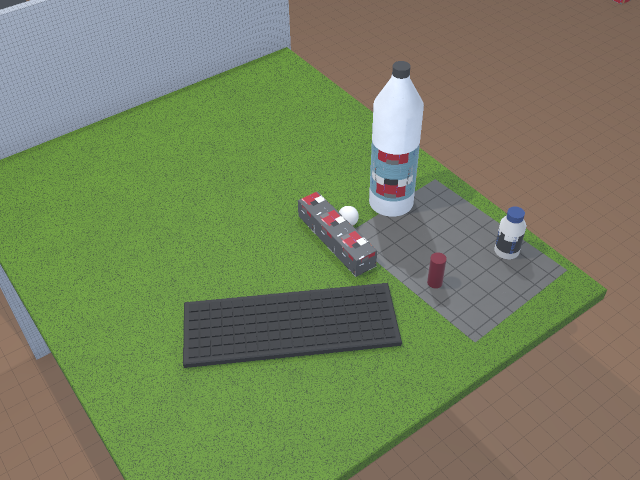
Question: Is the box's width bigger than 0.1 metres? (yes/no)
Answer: No.

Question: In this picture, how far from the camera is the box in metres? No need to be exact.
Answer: About 1.3 metres.

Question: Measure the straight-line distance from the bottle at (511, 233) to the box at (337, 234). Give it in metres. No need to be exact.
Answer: About 0.3 metres.

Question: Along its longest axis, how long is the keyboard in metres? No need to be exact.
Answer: I'd guess 0.4 metres.

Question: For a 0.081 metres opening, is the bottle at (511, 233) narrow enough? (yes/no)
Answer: Yes.

